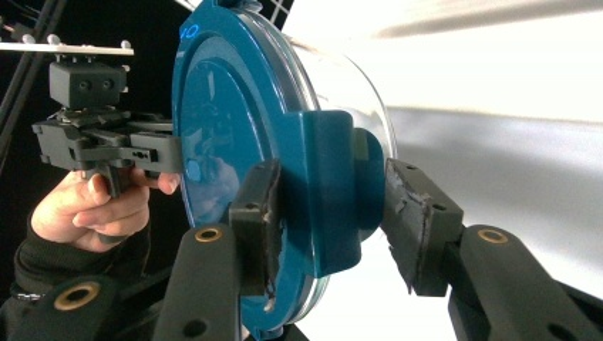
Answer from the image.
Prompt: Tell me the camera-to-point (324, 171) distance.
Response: About 0.093 metres

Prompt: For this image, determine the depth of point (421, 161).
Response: About 0.282 metres

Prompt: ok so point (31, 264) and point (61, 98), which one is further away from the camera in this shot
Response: Point (31, 264)

